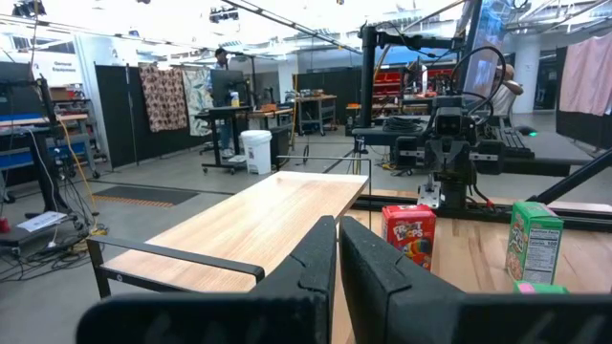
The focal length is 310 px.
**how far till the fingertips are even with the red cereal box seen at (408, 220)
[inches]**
12.4 inches.

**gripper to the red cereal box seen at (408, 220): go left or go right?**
Right.

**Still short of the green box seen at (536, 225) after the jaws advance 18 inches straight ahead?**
No.

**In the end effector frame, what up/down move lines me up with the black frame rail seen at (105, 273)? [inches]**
Down: 6.1 inches.

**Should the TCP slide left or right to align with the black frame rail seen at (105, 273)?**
Left.

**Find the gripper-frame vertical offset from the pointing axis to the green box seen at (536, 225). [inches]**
Down: 6.2 inches.

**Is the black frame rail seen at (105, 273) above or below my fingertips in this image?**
Below.

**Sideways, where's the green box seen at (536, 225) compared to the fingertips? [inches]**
Right: 12.1 inches.

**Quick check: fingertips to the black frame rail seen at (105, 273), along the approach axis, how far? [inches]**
6.9 inches.

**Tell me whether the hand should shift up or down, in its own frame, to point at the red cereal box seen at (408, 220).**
Down.

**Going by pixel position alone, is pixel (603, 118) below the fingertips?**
No.

